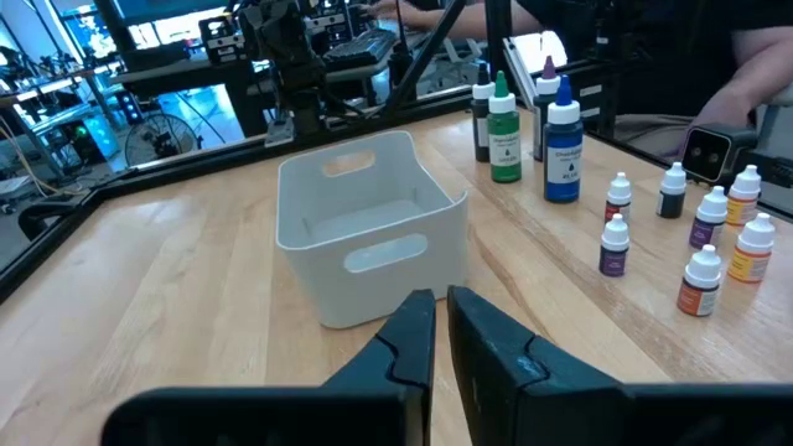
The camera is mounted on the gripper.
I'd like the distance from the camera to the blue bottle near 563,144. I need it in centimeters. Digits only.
37.6

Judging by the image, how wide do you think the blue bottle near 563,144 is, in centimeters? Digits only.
3.3

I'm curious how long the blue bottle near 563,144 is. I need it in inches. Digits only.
4.7

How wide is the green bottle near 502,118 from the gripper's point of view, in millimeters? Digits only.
32

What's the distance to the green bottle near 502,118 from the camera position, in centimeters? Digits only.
42.9

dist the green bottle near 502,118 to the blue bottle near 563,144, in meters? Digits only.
0.079

